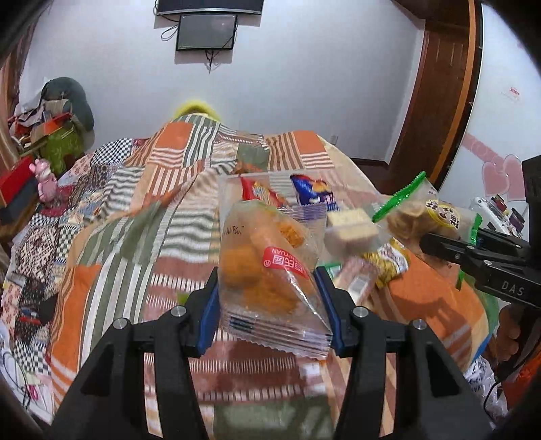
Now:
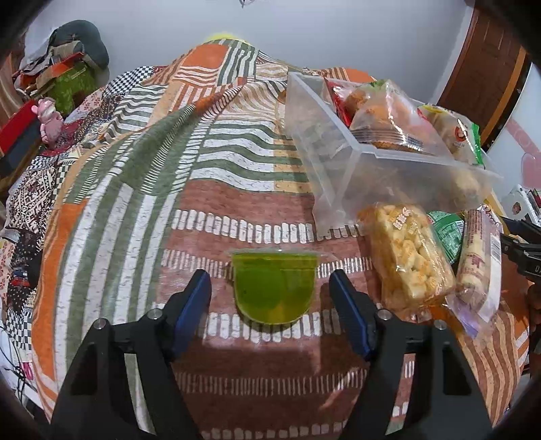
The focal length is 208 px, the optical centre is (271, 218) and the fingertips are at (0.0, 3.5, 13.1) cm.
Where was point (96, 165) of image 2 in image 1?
[98, 239]
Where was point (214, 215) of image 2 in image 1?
[172, 277]
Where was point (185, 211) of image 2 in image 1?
[157, 274]
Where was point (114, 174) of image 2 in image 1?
[116, 252]
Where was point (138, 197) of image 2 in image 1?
[131, 266]
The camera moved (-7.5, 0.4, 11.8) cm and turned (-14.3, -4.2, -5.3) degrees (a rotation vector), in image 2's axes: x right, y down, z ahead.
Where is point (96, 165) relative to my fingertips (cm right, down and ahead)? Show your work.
Same point in image 1: (98, 239)
Lens distortion: too large to triangulate
Estimated depth: about 18.6 cm
Right of the camera: about -22.0 cm
Down from the camera: about -6.8 cm
Offset = (right, down, depth) - fingertips = (-22.0, -6.8, 18.6) - (0.0, 3.5, 13.1) = (-22.0, -10.3, 5.5) cm
Between the fingers? no
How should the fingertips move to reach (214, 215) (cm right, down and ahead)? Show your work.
Same point in image 1: (172, 277)
Lens distortion: too large to triangulate
Estimated depth: about 15.1 cm
Right of the camera = (x - centre x) * depth / focal length = (214 - 271) * 15.1 / 208 = -4.1 cm
Down from the camera = (y - centre y) * depth / focal length = (215 - 218) * 15.1 / 208 = -0.2 cm
Offset = (right, down, depth) - fingertips = (-4.1, -0.2, 15.1) - (0.0, 3.5, 13.1) = (-4.1, -3.7, 2.0) cm
Between the fingers? no
